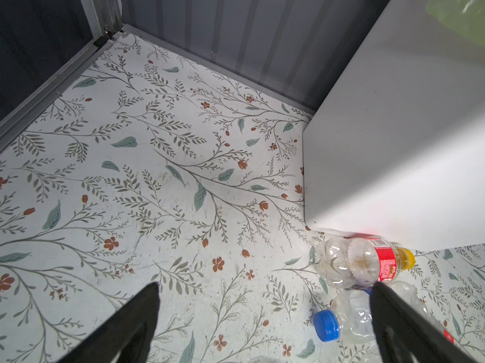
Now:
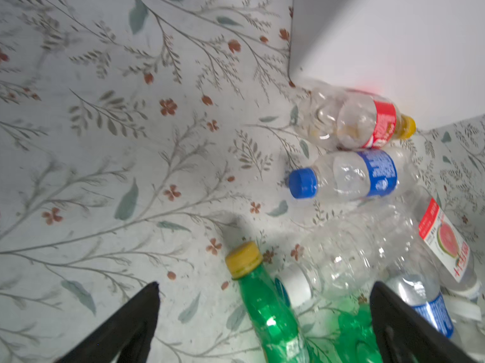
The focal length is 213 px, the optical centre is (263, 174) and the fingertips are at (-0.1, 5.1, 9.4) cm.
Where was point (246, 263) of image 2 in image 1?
out of view
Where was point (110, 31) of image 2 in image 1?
[181, 211]
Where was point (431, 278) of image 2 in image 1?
out of view
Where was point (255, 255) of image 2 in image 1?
out of view
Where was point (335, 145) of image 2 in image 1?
[349, 282]
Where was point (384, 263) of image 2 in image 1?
out of view
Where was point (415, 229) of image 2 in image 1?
out of view
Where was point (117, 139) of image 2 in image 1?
[181, 297]
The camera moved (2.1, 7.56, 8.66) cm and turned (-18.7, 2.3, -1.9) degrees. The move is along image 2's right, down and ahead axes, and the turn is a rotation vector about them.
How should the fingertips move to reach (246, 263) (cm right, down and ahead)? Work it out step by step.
In image 1: out of view, so can't triangulate
Depth by eye ≈ 17.5 cm
Right of the camera ≈ -1.4 cm
Down from the camera ≈ 6.9 cm
From the fingertips = (right, down, depth) - fingertips = (-1.4, 6.9, 17.5) - (-0.1, 5.1, 9.4) = (-1.3, 1.8, 8.1) cm
Is that point where the fingertips would close? no
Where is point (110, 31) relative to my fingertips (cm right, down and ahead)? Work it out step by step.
In image 1: (181, 211)
Lens distortion: small, but non-square pixels can throw off triangulation
Depth by eye ≈ 20.2 cm
Right of the camera ≈ -14.6 cm
Down from the camera ≈ -12.7 cm
From the fingertips = (right, down, depth) - fingertips = (-14.6, -12.7, 20.2) - (-0.1, 5.1, 9.4) = (-14.5, -17.8, 10.8) cm
Is that point where the fingertips would close? no
